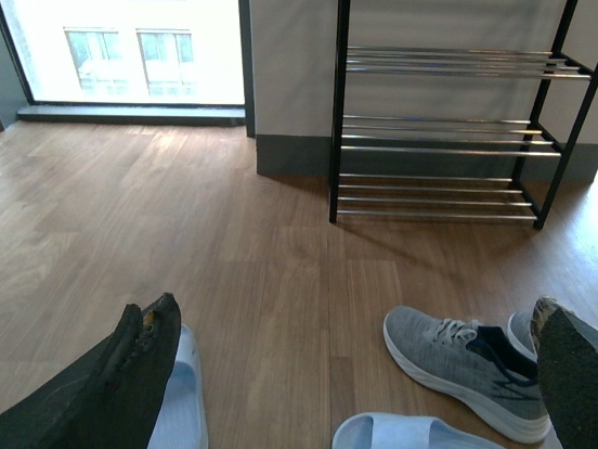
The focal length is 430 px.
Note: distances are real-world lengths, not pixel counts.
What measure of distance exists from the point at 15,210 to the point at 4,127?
0.761m

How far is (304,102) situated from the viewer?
1.088 meters

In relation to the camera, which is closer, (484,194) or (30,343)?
(30,343)

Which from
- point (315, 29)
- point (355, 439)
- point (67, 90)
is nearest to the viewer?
point (355, 439)

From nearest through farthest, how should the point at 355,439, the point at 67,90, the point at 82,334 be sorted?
the point at 355,439, the point at 82,334, the point at 67,90

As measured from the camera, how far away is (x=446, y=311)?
2.454 feet

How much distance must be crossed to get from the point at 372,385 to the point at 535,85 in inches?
33.23

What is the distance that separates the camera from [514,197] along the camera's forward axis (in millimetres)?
1061

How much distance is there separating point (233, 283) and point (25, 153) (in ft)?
3.051

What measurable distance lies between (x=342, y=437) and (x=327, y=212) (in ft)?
1.819

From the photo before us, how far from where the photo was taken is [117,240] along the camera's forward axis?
3.050ft

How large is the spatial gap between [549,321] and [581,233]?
3.328 ft

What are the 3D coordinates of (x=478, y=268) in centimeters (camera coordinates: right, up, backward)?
(35.3, -8.6, -83.8)

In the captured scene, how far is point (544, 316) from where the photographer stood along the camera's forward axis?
0.092 meters

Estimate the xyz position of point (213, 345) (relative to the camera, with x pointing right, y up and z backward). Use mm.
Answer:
(-136, -194, -700)

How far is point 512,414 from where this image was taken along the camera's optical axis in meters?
0.550

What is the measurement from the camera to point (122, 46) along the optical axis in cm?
180.7

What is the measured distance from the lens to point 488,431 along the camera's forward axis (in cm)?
57.7

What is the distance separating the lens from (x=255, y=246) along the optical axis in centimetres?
90.2

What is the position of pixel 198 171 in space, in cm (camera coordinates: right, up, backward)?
(-27.6, 14.5, -120.1)

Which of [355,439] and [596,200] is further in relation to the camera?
[596,200]

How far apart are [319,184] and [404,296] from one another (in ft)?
1.446

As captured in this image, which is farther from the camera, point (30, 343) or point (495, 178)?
point (495, 178)
